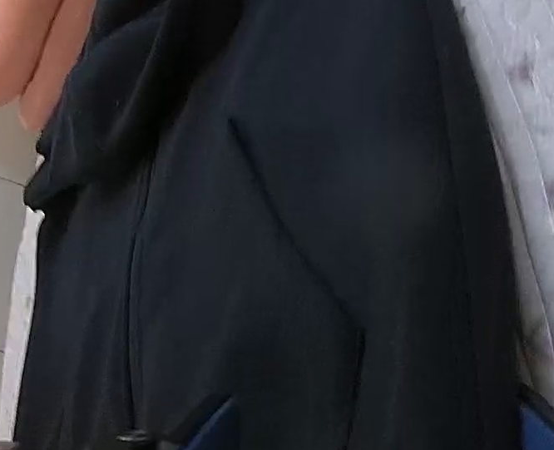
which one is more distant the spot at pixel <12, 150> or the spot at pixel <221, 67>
The spot at pixel <12, 150>
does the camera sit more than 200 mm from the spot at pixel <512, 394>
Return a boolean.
False
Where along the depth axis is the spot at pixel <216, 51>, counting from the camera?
357 mm
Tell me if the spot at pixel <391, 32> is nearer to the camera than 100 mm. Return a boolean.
False
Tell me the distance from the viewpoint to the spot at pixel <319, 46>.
254 mm
